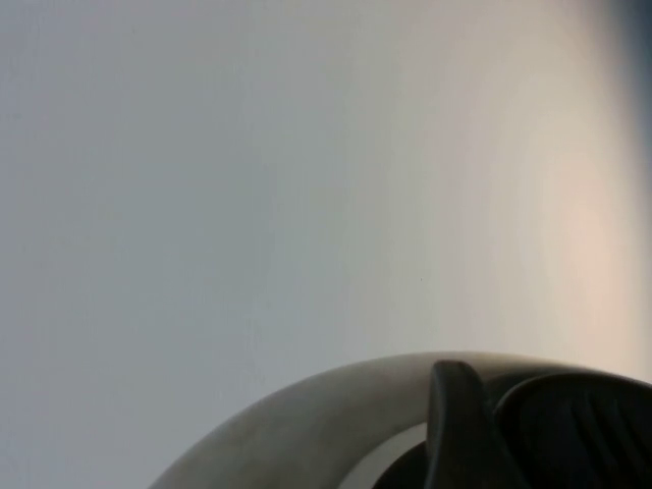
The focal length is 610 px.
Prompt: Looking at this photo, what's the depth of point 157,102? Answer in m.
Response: Somewhere near 0.350 m.

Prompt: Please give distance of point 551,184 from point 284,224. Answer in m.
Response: Approximately 0.238 m.

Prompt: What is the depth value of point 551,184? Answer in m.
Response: It's roughly 0.498 m from the lens.

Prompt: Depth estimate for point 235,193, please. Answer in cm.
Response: The depth is 37.4 cm.

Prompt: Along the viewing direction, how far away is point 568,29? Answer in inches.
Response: It's roughly 19.6 in from the lens.

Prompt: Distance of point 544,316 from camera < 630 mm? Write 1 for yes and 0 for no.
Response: 1

